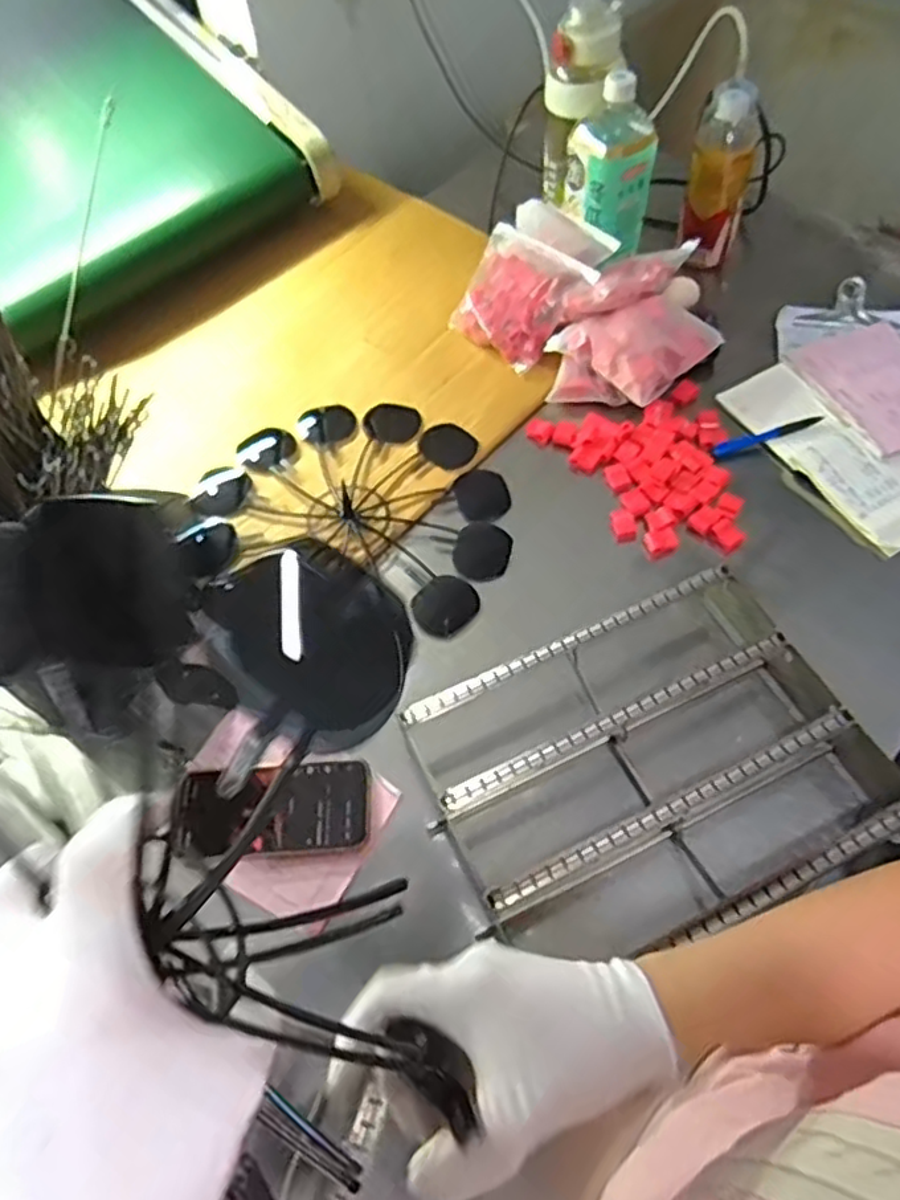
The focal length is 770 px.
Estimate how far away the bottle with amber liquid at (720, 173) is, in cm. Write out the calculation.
Opposite edges: (741, 78), (701, 270)
True size parallel to the image plane ≈ 22.7 cm
Size in pixels = √((741 − 701)² + (270 − 78)²) = 196 px
Depth = focal length × true size ÷ size in pixels = 770 × 22.7 ÷ 196 = 89.2 cm
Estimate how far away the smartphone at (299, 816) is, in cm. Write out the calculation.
Opposite edges: (173, 818), (370, 805)
True size parallel to the image plane ≈ 15.8 cm
Size in pixels = √((370 − 173)² + (818 − 805)²) = 197 px
Depth = focal length × true size ÷ size in pixels = 770 × 15.8 ÷ 197 = 61.8 cm
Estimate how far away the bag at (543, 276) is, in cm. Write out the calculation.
Opposite edges: (569, 217), (480, 347)
True size parallel to the image plane ≈ 18.1 cm
Size in pixels = √((569 − 480)² + (347 − 217)²) = 158 px
Depth = focal length × true size ÷ size in pixels = 770 × 18.1 ÷ 158 = 88.2 cm
